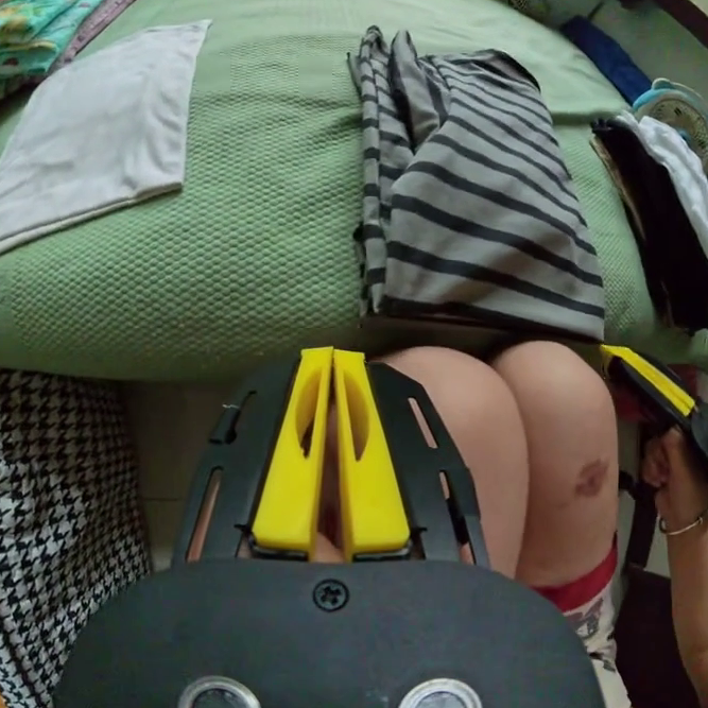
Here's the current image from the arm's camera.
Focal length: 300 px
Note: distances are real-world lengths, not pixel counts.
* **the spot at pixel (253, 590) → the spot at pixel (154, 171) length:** 33 centimeters.
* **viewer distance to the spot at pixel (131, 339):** 23 centimeters.
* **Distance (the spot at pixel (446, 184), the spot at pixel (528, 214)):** 10 centimeters.
